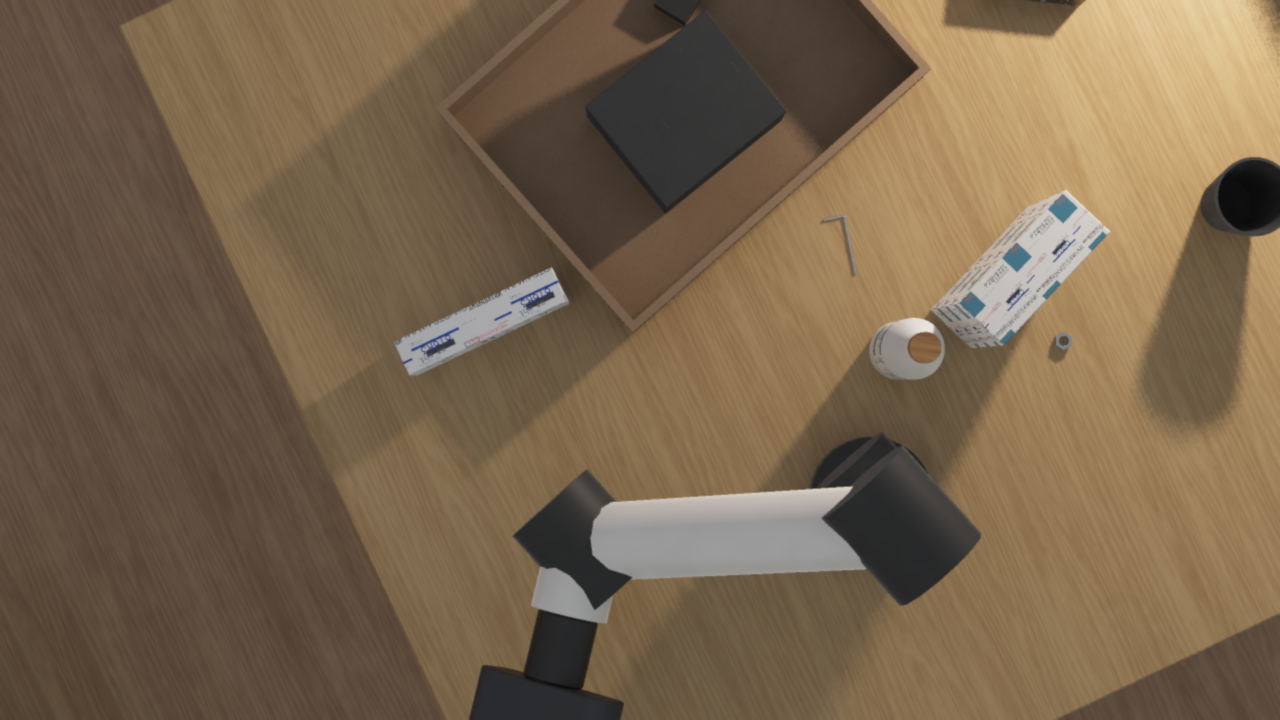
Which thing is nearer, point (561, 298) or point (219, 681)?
point (561, 298)

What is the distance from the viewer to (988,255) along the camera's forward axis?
2358mm

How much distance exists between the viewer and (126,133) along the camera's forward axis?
123.73 inches

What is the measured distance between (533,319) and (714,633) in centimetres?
37.5

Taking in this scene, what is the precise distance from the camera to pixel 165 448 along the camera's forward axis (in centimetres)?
313.9

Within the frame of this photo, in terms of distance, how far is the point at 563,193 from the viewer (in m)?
2.426

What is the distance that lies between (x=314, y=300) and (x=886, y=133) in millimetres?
617

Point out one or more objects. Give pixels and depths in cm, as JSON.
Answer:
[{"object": "cup", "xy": [1244, 198], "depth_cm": 242.6}]

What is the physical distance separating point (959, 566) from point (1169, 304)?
1.141 ft

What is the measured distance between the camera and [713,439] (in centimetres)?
242.7

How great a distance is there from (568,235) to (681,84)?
0.208 metres

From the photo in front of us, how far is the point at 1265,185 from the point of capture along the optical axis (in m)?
2.377

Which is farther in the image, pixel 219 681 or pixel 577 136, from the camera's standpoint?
pixel 219 681

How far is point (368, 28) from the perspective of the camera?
95.69 inches

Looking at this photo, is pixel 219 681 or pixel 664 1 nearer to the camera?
pixel 664 1

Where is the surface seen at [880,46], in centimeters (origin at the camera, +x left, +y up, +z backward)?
(-24.9, 32.4, -242.8)

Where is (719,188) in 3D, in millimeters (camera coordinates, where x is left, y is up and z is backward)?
(-82, 177, -2426)

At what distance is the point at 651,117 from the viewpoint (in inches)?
91.81
